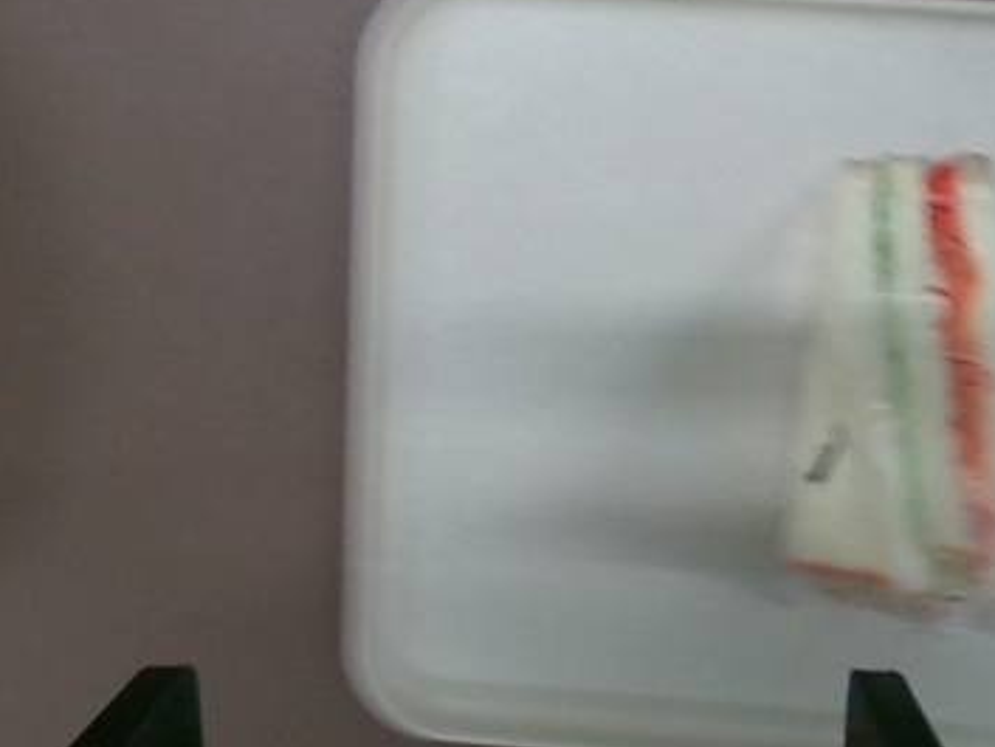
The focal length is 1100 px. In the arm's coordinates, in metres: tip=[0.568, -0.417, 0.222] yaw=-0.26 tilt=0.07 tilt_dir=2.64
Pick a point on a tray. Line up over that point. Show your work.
Tray: at (551, 350)
Going straight down, the gripper lands at: (615, 396)
Error right in the image ~ -0.021 m
Error up in the image ~ 0.016 m
Image right, in the arm's axes = (cos(yaw), sin(yaw)) = (cos(-0.26), sin(-0.26)) = (0.966, -0.257)
Image up, in the arm's axes = (-sin(yaw), cos(yaw)) = (0.257, 0.966)
Move = error right * image right + error up * image up = -0.021 * (0.966, -0.257) + 0.016 * (0.257, 0.966) = (-0.016, 0.021) m
Target = tip + move = (0.568, -0.417) + (-0.016, 0.021) = (0.552, -0.396) m
Length of the move = sqrt((-0.016)**2 + 0.021**2) = 0.026 m
Lined up already (within 0.02 m)? 0.026 >= 0.02, so no
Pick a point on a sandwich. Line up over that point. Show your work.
Sandwich: at (909, 393)
Going straight down, the gripper lands at: (615, 396)
Error right in the image ~ 0.094 m
Error up in the image ~ 0.004 m
Image right, in the arm's axes = (cos(yaw), sin(yaw)) = (cos(-0.26), sin(-0.26)) = (0.966, -0.257)
Image up, in the arm's axes = (-sin(yaw), cos(yaw)) = (0.257, 0.966)
Move = error right * image right + error up * image up = 0.094 * (0.966, -0.257) + 0.004 * (0.257, 0.966) = (0.092, -0.020) m
Target = tip + move = (0.568, -0.417) + (0.092, -0.020) = (0.660, -0.437) m
Length of the move = sqrt(0.092**2 + (-0.020)**2) = 0.094 m
Lined up already (within 0.02 m)? 0.094 >= 0.02, so no
